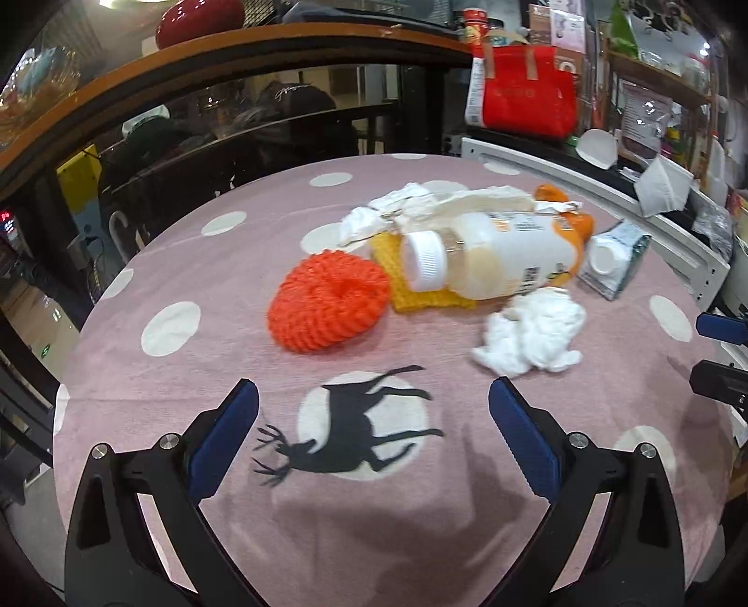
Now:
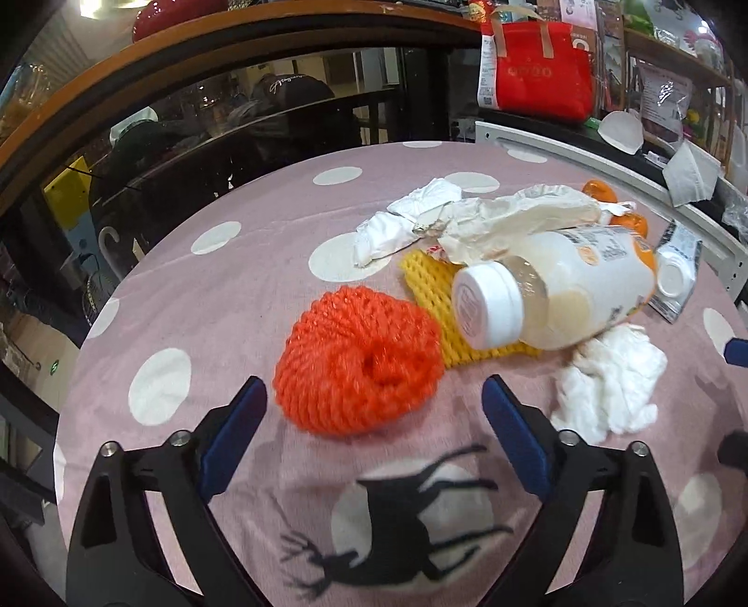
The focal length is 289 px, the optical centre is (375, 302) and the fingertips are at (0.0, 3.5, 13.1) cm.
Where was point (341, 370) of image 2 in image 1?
[315, 303]
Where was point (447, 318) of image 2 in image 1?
[400, 278]
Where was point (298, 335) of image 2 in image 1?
[289, 278]
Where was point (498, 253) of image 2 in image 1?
[441, 231]
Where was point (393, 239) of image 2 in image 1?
[369, 226]
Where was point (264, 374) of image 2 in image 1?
[260, 313]
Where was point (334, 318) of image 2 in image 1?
[314, 269]
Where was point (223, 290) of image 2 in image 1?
[228, 261]
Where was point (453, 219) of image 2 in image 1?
[409, 207]
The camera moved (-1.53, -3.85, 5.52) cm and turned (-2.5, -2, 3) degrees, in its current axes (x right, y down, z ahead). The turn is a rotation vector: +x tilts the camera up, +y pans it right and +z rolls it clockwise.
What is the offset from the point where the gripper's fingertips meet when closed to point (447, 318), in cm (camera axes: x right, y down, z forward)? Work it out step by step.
In image 1: (400, 278)
Lens distortion: small
Without the rotation = (400, 278) rotated by (2.5, 2, -3) degrees = (409, 264)
Parallax in y = 264 - 318 = -54 px
Pixels from centre = 264 - 302 = -38 px
Depth = (focal length * move down - pixels from centre * move ahead) / parallax = (289 * (-3.85) - (-38) * 5.52) / (-54) = (-1112.65 - (-209.76)) / (-54) = -902.89 / (-54) = 16.7 cm
Right of the camera = (x - centre x) * depth / focal length = (447 - 375) * 16.7 / 289 = 4.2 cm
Down from the camera = (y - centre y) * depth / focal length = (318 - 302) * 16.7 / 289 = 0.9 cm
Offset = (right, down, depth) - fingertips = (4.2, 0.9, 16.7) - (0.0, 3.5, 13.1) = (4.2, -2.6, 3.6) cm
Would closing now pinch that exact spot? no
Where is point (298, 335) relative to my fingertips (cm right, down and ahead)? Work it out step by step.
In image 1: (289, 278)
Lens distortion: small
Without the rotation = (289, 278) rotated by (2.5, 2, -3) degrees = (298, 270)
Parallax in y = 270 - 335 = -65 px
Pixels from centre = 270 - 302 = -32 px
Depth = (focal length * move down - pixels from centre * move ahead) / parallax = (289 * (-3.85) - (-32) * 5.52) / (-65) = (-1112.65 - (-176.64)) / (-65) = -936.01 / (-65) = 14.4 cm
Right of the camera: about -4.0 cm
Down from the camera: about 1.7 cm
Offset = (right, down, depth) - fingertips = (-4.0, 1.7, 14.4) - (0.0, 3.5, 13.1) = (-4.0, -1.8, 1.3) cm
Would closing now pinch that exact spot? no
